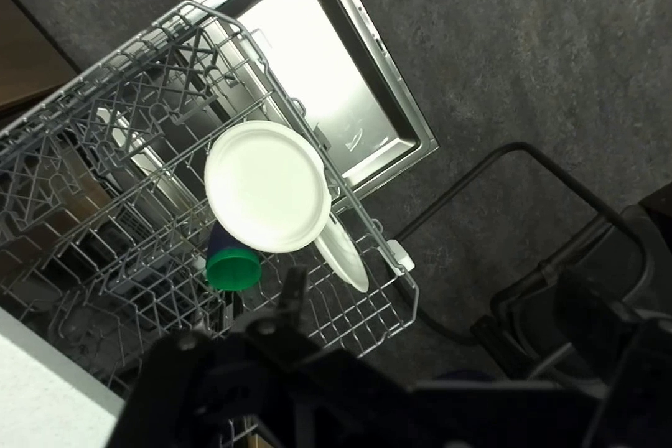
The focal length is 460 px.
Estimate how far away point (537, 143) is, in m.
1.44
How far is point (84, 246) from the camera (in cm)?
69.9
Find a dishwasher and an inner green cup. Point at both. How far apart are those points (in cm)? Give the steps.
Dishwasher: pixel (76, 218), depth ≈ 67.6 cm
Inner green cup: pixel (234, 265), depth ≈ 67.0 cm
Offset across the image ≈ 24.4 cm
Depth offset = 67.6 - 67.0 = 0.6 cm
Total distance = √(offset across the image² + depth offset²) = √(24.4² + 0.6²) = 24.4 cm
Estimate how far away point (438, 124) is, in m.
1.36
